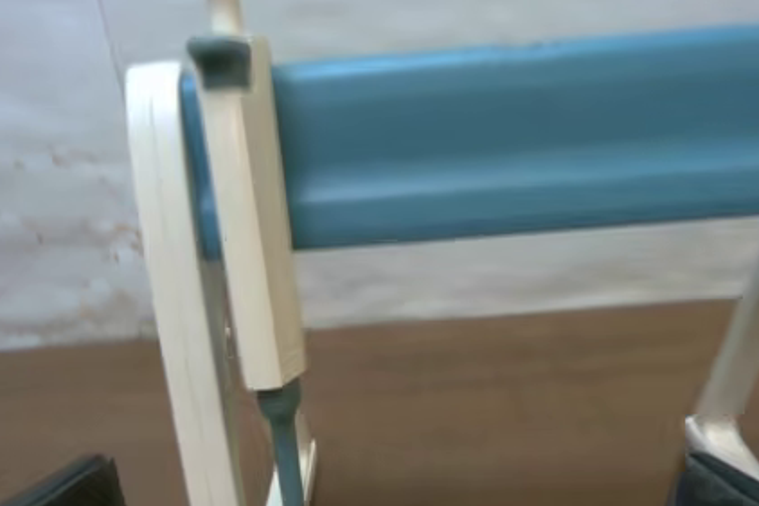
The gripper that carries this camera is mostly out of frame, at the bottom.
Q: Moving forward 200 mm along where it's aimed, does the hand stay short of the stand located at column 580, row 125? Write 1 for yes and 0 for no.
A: 0
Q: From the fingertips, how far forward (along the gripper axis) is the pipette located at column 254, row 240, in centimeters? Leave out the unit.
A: 11.9
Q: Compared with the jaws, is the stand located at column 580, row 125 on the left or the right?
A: right
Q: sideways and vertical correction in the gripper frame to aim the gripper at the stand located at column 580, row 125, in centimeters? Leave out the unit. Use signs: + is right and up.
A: [6.5, 2.5]
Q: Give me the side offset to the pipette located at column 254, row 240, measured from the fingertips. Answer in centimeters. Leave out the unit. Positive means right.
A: -5.2
